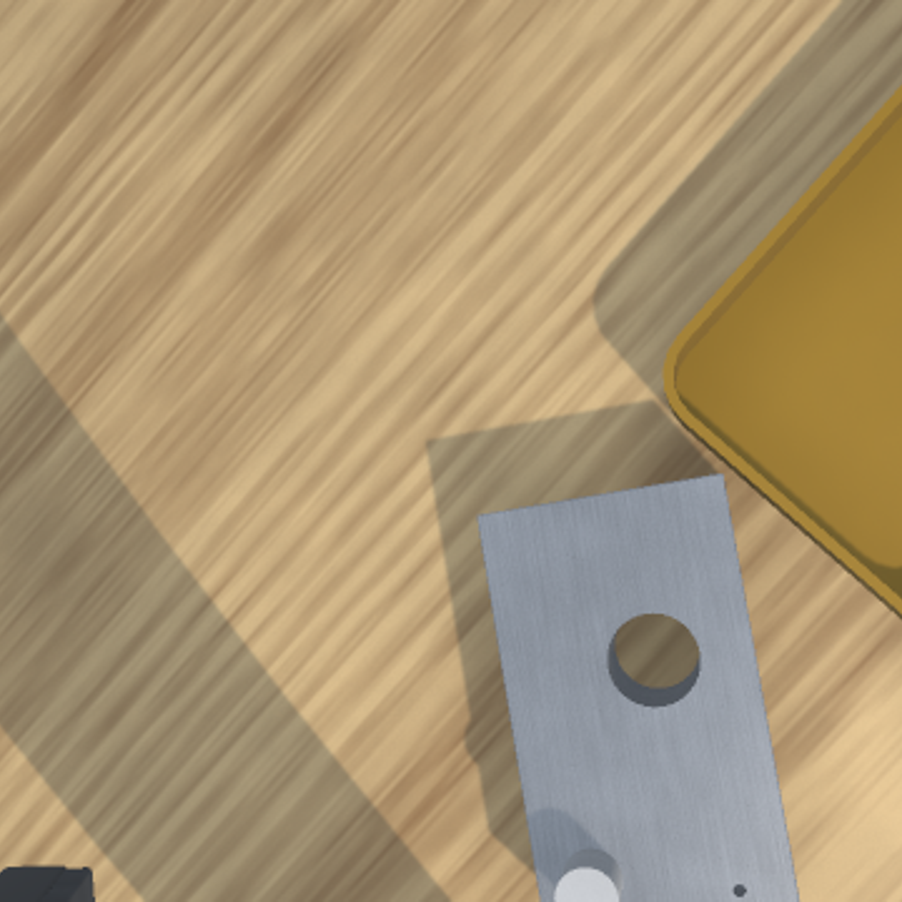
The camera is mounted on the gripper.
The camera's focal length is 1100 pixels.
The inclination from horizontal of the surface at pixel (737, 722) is 0 degrees.
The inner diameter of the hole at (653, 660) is 3.2 centimetres.
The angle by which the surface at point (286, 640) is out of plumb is 90 degrees.
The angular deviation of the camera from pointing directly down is 13 degrees.
